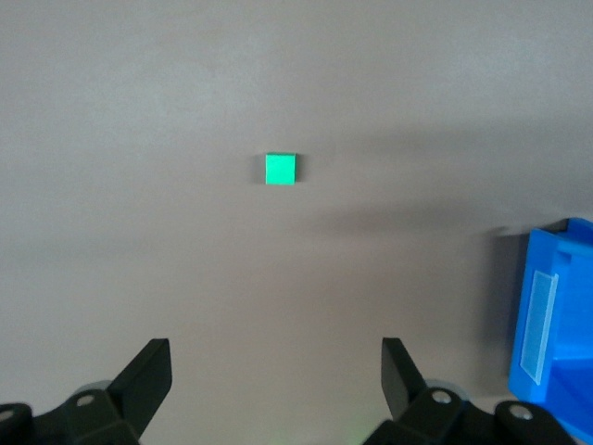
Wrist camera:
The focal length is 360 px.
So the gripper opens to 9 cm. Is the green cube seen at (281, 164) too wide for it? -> no
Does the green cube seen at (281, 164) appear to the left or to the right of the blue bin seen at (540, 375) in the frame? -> left
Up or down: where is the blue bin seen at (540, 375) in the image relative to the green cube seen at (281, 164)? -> down
